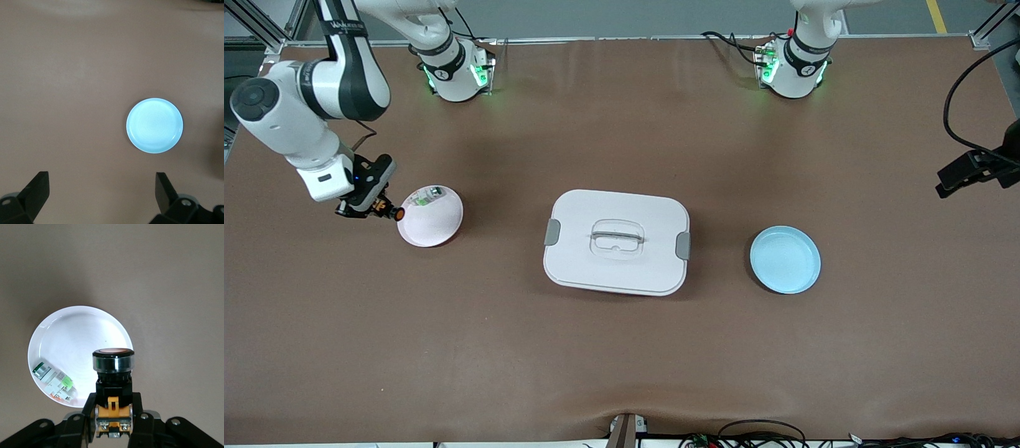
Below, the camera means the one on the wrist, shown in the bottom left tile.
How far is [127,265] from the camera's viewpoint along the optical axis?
12.77 inches

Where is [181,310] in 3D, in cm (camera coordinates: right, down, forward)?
(13.3, -5.0, 33.5)

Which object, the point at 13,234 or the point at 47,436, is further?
the point at 13,234

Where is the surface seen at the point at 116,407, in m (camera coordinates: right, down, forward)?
(0.004, 0.055, 0.139)

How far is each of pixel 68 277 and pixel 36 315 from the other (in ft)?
0.292

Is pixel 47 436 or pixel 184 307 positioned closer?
pixel 47 436

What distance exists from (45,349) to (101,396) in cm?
22.3

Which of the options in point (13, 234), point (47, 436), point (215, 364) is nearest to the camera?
point (47, 436)

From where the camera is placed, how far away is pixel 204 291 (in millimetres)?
331

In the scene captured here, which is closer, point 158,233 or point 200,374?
point 158,233

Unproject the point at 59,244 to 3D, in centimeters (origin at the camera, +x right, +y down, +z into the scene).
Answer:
(-9.0, -15.9, 31.9)

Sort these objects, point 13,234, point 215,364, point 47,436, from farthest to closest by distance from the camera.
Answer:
point 215,364, point 13,234, point 47,436

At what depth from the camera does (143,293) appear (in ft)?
1.085

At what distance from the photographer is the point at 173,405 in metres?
0.357

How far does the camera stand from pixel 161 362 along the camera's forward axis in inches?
13.65

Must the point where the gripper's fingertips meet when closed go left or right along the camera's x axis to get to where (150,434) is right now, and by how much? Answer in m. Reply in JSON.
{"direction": "right", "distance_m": 0.017}

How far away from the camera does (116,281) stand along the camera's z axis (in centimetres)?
32.8

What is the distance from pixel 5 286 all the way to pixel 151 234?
0.891ft

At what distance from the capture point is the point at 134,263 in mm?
324

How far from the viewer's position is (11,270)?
1.059ft

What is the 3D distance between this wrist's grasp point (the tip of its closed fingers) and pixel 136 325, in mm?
196

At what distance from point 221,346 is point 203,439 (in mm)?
311

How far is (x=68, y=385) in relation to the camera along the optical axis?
12.68 inches

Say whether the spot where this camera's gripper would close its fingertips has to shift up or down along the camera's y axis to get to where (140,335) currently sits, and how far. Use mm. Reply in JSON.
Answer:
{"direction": "up", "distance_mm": 61}

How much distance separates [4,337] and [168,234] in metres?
0.348

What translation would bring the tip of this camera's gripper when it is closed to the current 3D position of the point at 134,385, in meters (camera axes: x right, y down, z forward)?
(0.042, 0.037, 0.187)

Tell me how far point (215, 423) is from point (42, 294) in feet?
1.413
